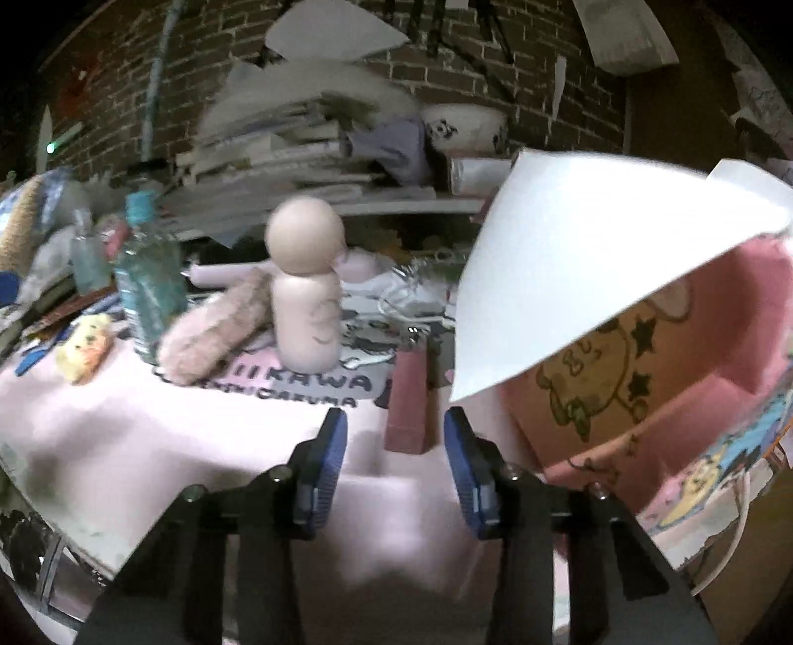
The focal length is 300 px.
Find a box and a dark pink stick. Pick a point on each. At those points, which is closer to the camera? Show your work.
Box: pixel (645, 377), depth: about 7.6 cm
Dark pink stick: pixel (409, 402), depth: about 14.0 cm
Comparison: 7.6 < 14.0
Answer: box
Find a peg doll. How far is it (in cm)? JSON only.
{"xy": [305, 293], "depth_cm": 15.2}
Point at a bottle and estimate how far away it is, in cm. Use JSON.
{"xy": [149, 288], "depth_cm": 14.4}
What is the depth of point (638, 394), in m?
0.078
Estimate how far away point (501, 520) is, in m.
0.064
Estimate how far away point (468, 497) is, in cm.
7.7
